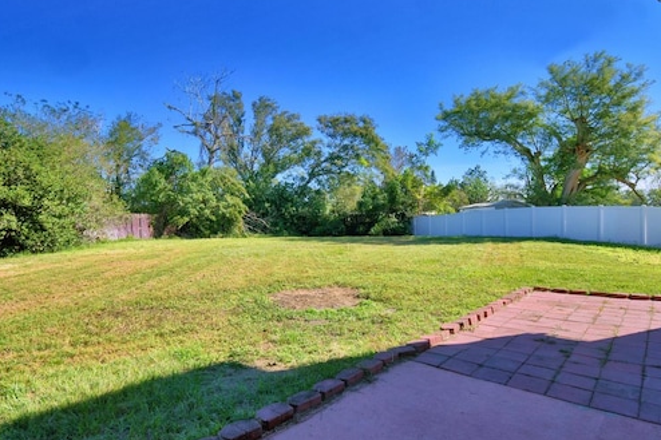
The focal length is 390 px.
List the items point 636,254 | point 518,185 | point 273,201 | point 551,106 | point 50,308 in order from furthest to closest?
1. point 518,185
2. point 273,201
3. point 551,106
4. point 636,254
5. point 50,308

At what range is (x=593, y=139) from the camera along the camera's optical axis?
52.0ft

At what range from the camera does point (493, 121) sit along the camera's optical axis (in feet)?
57.9

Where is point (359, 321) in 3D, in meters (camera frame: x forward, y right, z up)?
(3.88, 0.28, -1.01)

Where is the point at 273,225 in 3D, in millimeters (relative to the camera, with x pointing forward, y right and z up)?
(21679, -3188, -292)

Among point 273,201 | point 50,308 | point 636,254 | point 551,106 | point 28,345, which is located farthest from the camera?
point 273,201

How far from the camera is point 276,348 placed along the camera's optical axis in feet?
10.4

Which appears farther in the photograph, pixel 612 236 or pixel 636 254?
pixel 612 236

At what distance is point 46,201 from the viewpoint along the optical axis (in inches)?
414

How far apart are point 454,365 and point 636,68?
1797 cm

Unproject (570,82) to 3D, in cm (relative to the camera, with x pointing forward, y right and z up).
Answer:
(1573, 973, 559)

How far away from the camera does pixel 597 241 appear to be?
37.4 feet

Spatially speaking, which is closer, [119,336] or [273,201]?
[119,336]

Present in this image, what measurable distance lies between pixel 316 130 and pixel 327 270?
19.1 metres

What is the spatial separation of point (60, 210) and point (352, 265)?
29.0ft

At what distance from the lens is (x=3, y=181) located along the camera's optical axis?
9.72 metres

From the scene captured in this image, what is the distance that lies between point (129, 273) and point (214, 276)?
1.73 metres

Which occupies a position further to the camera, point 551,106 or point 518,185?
point 518,185

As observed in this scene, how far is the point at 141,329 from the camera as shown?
377cm

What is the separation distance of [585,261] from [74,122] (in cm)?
1967

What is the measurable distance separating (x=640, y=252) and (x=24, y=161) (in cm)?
1567

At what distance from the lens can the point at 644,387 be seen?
93.5 inches

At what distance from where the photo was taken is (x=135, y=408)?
217 cm
